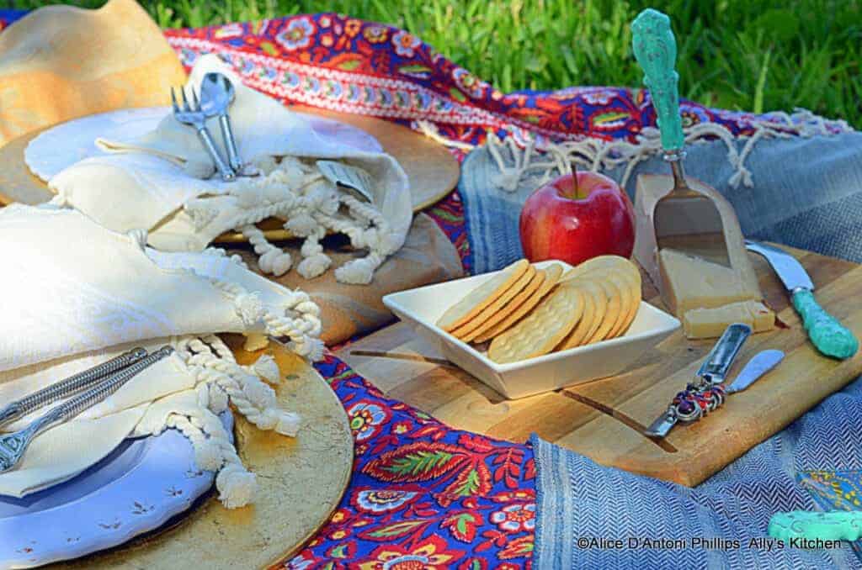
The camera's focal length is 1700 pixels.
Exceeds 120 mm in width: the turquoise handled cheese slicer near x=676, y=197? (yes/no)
No.
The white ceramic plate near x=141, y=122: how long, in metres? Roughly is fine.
0.27
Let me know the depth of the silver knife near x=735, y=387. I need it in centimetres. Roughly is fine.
104
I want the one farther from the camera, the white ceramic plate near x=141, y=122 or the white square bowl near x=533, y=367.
white ceramic plate
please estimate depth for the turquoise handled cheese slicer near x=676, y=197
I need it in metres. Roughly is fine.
1.18
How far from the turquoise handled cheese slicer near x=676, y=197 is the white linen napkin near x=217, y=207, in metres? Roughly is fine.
0.32
